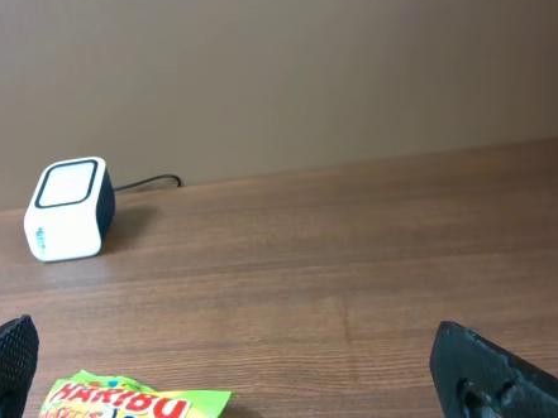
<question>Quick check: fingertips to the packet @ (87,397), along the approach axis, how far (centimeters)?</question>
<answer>approximately 11.6 cm</answer>
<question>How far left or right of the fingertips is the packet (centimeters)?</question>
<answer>left by 9.7 cm</answer>
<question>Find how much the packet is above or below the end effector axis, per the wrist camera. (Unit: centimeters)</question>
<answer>down by 16.6 cm</answer>
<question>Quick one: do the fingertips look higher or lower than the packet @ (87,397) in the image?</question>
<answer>higher</answer>
